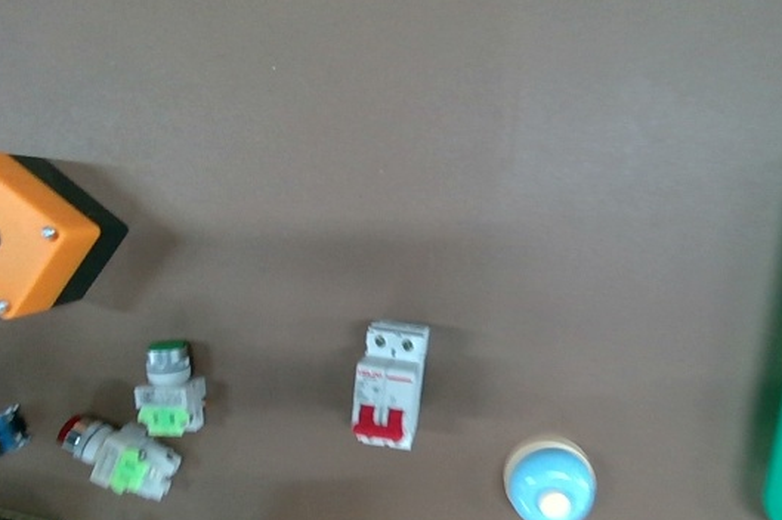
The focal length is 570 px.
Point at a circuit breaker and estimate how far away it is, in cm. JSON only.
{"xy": [388, 395], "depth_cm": 34.9}
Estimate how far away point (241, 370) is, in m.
0.418
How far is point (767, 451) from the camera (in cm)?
41.2
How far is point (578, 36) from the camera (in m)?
0.357
